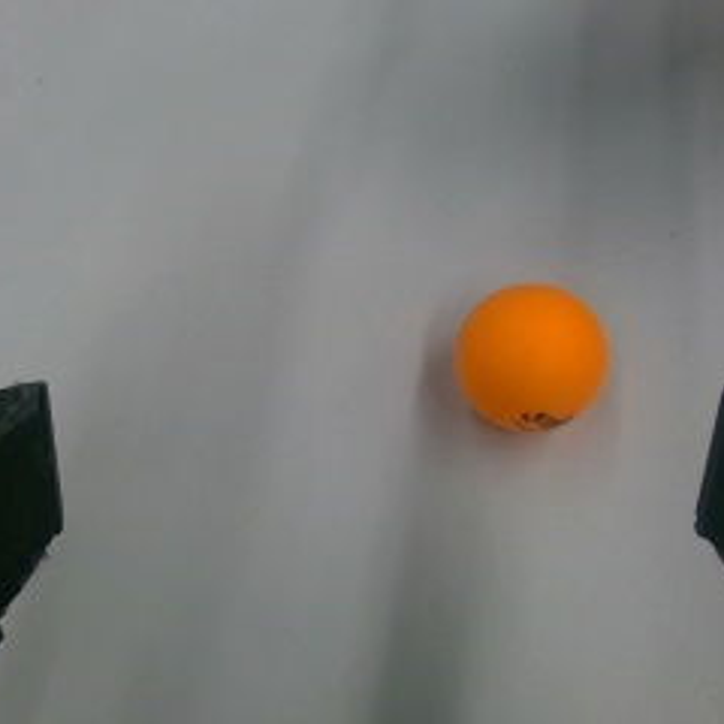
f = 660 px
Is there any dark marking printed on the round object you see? Yes, there is.
How wide does the ball @ 532,357 measure, in centimeters? Approximately 3.9 cm.
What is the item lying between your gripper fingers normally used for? It looks like a table tennis ball, which is normally hit back and forth with paddles in a game.
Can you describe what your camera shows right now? A single orange ball with a small dark print rests on a plain, pale grey-white surface. Soft shadows fall across the surface, and the dark tips of my gripper show at the left and right edges.
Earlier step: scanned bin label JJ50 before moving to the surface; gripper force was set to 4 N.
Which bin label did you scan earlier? I scanned bin label JJ50.
